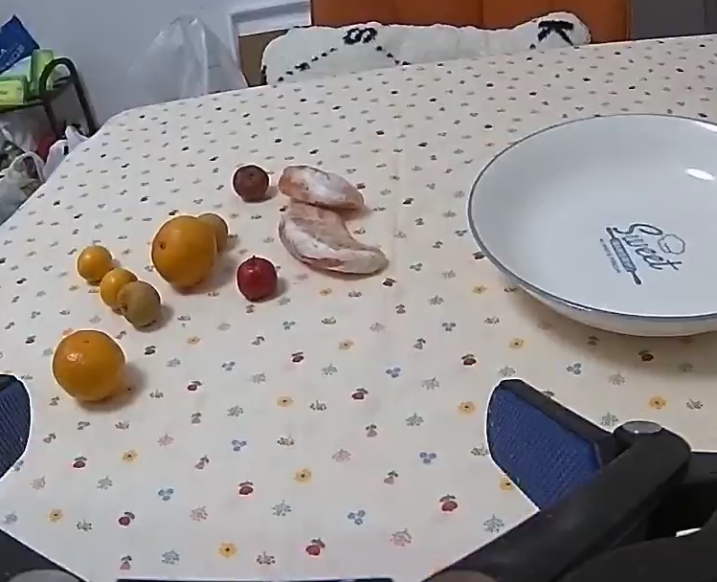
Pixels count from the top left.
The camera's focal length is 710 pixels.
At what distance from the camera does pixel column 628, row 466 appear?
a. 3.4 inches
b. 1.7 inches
a.
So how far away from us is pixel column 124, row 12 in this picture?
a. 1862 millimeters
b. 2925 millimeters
a.
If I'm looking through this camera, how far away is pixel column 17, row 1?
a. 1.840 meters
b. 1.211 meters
a.
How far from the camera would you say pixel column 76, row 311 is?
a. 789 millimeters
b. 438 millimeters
b.
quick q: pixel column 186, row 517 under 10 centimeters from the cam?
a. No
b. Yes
a.
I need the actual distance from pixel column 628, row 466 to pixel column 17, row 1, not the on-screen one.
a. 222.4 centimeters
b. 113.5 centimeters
a.
